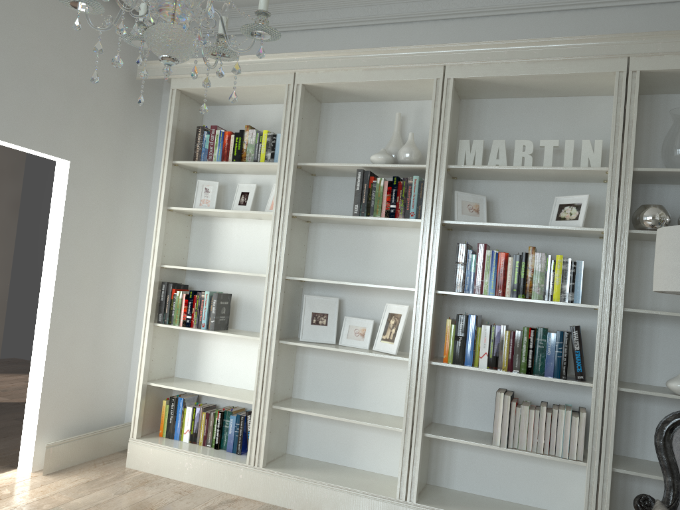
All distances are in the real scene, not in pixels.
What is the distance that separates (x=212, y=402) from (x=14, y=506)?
138 cm

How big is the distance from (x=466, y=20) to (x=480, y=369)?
2.22 metres

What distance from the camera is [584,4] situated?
3.54m

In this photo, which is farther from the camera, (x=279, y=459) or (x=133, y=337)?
(x=133, y=337)

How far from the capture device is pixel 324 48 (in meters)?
4.17

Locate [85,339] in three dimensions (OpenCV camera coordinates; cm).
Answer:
(-176, 58, 407)

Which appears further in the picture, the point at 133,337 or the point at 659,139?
the point at 133,337

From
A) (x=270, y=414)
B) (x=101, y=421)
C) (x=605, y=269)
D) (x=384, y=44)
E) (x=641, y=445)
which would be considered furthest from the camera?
(x=101, y=421)

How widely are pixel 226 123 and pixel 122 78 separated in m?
0.79

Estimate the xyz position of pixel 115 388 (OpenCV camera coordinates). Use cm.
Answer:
(-167, 99, 438)

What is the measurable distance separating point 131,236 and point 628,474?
3630mm

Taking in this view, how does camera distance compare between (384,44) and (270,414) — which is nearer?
(270,414)

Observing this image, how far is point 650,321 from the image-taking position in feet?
10.8

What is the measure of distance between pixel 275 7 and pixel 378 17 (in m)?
0.79

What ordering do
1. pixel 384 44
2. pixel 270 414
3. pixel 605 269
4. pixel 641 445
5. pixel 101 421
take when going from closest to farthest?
pixel 605 269
pixel 641 445
pixel 270 414
pixel 384 44
pixel 101 421

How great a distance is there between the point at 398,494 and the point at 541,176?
78.7 inches

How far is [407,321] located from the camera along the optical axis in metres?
3.78

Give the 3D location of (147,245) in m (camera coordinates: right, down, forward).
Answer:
(-1.49, -0.07, 4.56)

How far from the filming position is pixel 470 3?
377 cm

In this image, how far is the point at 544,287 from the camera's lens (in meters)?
3.23

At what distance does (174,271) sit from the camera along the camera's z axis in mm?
4289

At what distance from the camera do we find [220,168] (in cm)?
417

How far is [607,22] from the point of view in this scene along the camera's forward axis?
11.5 ft
